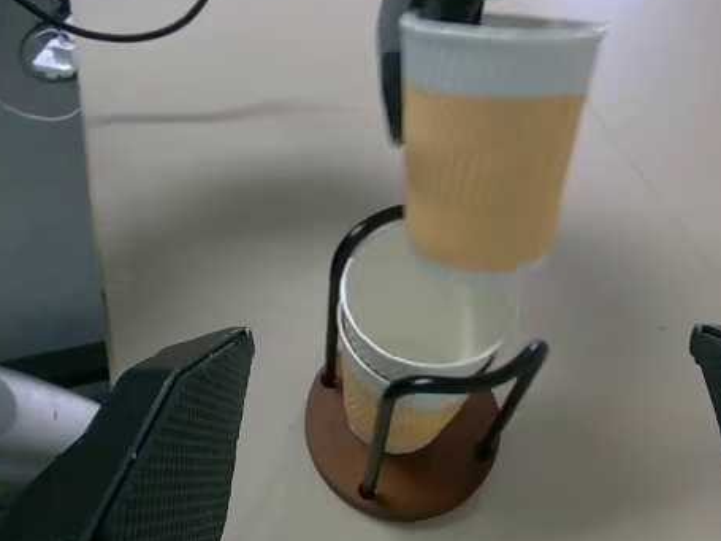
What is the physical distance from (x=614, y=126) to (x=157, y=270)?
1.198 feet

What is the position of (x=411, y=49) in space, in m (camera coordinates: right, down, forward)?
(0.016, -0.069, 0.195)

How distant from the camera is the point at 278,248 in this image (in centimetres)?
38.9

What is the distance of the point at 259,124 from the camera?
0.454m

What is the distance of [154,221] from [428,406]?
0.227 m

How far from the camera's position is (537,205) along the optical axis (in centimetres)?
21.0

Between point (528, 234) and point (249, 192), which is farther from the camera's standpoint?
point (249, 192)

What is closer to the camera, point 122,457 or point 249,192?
point 122,457

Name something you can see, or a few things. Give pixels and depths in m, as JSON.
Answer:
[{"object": "holder", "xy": [403, 489], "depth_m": 0.303}]

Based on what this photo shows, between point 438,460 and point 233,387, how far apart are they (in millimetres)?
238

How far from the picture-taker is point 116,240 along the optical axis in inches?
15.22

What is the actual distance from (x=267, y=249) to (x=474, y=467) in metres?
0.177

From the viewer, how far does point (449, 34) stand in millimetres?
181

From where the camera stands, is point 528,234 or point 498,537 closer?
point 528,234

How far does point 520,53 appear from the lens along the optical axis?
0.177 meters

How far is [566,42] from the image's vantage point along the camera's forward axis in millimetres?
177

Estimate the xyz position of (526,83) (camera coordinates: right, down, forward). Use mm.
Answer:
(49, -55, 182)

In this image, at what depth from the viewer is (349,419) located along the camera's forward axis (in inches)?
12.28
